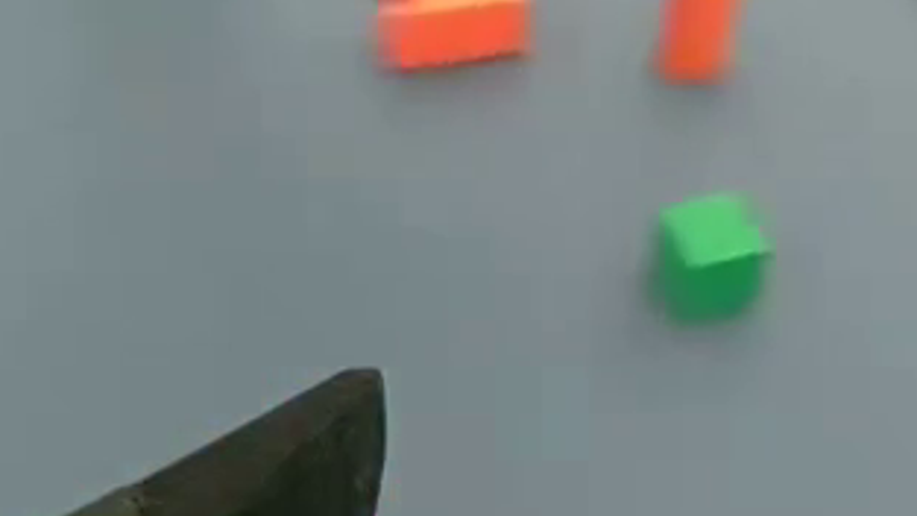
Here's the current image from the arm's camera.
The true width of the green block at pixel <716, 247> is 3.7 centimetres.
